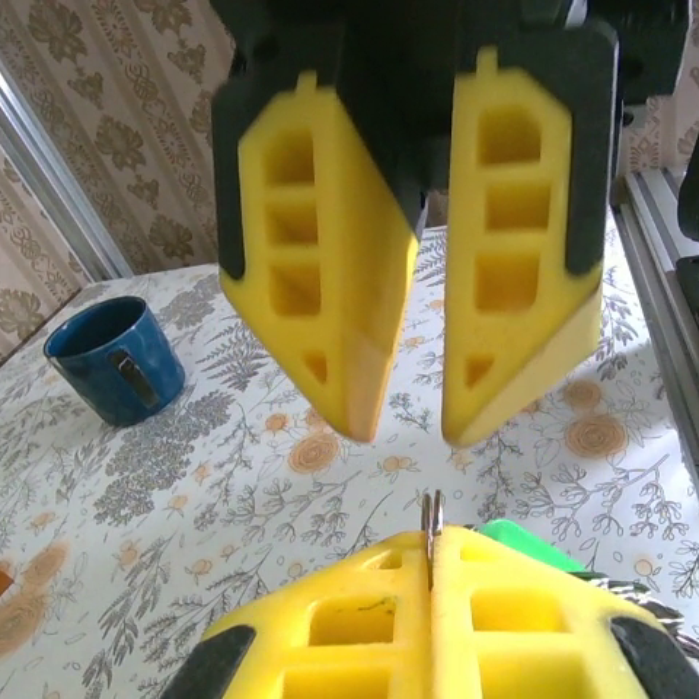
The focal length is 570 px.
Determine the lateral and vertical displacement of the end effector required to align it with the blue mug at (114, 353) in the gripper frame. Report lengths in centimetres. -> Shift 25.1 centimetres to the left and 12.8 centimetres down.
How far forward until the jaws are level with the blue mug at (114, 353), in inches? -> Approximately 13.3 inches.
